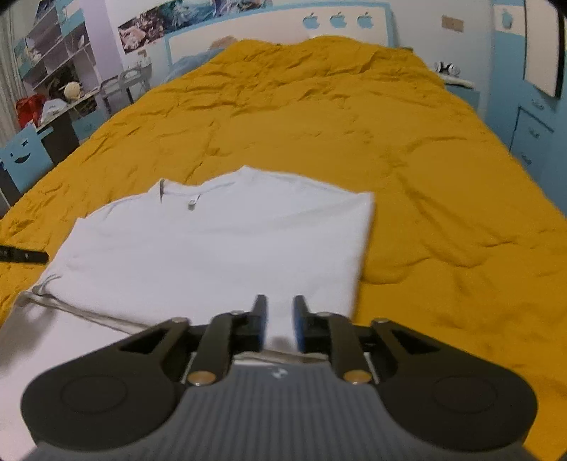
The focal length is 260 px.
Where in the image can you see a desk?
(63, 111)

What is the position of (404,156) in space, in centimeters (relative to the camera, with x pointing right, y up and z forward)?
(19.4, 13.3, 38.0)

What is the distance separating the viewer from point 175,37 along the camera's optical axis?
1458mm

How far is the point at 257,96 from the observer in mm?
851

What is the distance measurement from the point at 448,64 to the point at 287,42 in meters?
1.034

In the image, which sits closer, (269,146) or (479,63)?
(269,146)

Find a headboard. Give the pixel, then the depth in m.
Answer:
(283,32), 1.341 m

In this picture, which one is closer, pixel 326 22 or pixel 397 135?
pixel 397 135

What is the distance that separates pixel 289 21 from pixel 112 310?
6.004ft

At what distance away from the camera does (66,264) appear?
0.302 metres

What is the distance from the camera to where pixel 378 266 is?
9.54 inches

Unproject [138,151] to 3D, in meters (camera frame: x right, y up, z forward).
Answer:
(-0.406, 0.249, 0.643)

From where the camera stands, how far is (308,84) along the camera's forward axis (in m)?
0.828

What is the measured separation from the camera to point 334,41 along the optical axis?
3.533ft

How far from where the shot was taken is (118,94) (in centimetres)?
160.5

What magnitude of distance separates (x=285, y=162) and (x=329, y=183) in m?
0.100

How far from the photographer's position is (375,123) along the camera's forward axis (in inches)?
19.52

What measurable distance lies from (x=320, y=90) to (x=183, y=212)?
0.665m

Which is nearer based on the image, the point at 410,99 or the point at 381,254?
the point at 381,254

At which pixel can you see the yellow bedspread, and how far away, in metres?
[407,141], 0.420 metres
